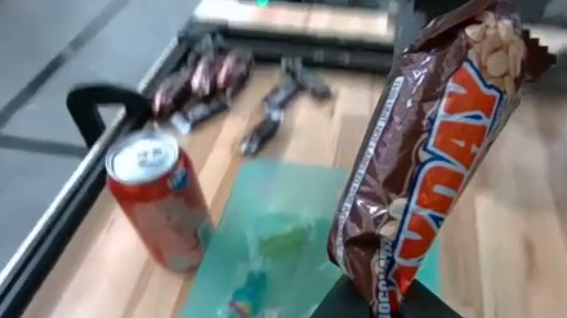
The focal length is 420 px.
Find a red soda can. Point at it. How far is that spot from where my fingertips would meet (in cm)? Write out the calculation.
Where the fingertips would meet: at (376, 290), depth ~ 11.0 cm
Red soda can: at (161, 202), depth ~ 32.1 cm
Ahead = object depth - fingertip depth = 32.1 - 11.0 = 21.1 cm
Right of the fingertips ~ -14.6 cm
Down from the fingertips ~ -3.0 cm
Total distance = sqrt(ahead**2 + right**2 + down**2) = sqrt(21.1**2 + (-14.6)**2 + (-3.0)**2) = 25.8 cm
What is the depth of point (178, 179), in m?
0.321
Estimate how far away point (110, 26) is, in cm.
236.8
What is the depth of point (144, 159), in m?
0.319
